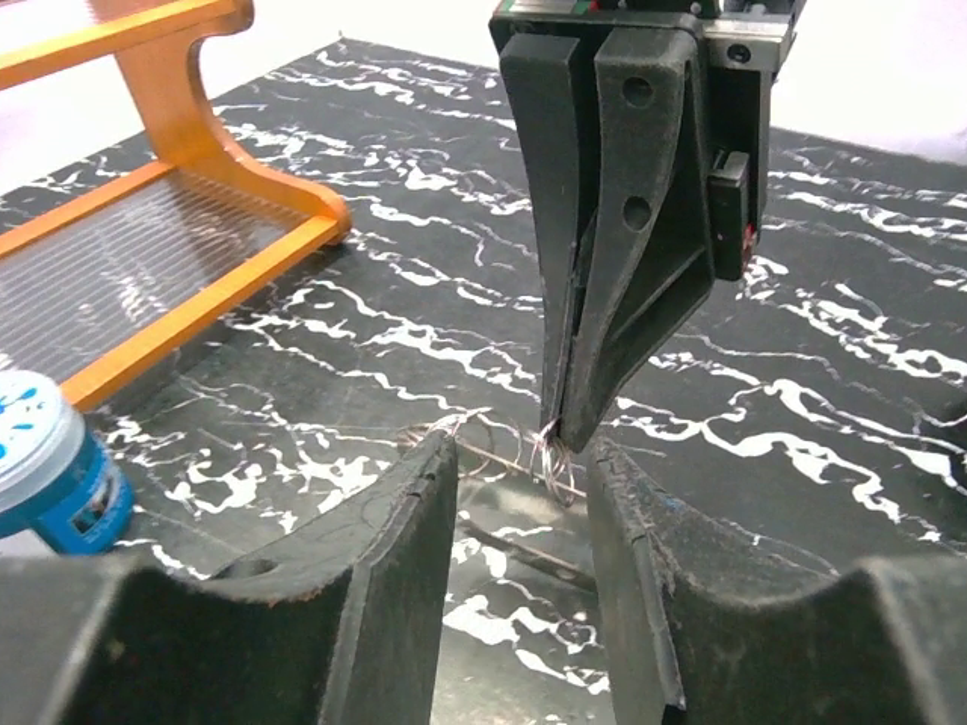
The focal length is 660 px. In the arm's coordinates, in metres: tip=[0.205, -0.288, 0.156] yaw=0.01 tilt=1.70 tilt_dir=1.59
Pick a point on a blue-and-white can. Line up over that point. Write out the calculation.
Blue-and-white can: at (15, 484)
Going straight down, the gripper lands at: (520, 693)
Offset right in the picture ~ -0.191 m
Offset up in the picture ~ 0.051 m
Picture right, in the arm's axes = (cos(yaw), sin(yaw)) = (cos(0.01), sin(0.01)) = (1.000, 0.010)
Picture up, in the arm's axes = (-sin(yaw), cos(yaw)) = (-0.010, 1.000)
Move = offset right * picture right + offset up * picture up = -0.191 * (1.000, 0.010) + 0.051 * (-0.010, 1.000) = (-0.192, 0.049) m
New position = tip + move = (0.205, -0.288) + (-0.192, 0.049) = (0.013, -0.239) m
Length of the move = sqrt((-0.192)**2 + 0.049**2) = 0.198 m
Lined up already (within 0.02 m)? 0.198 >= 0.02, so no
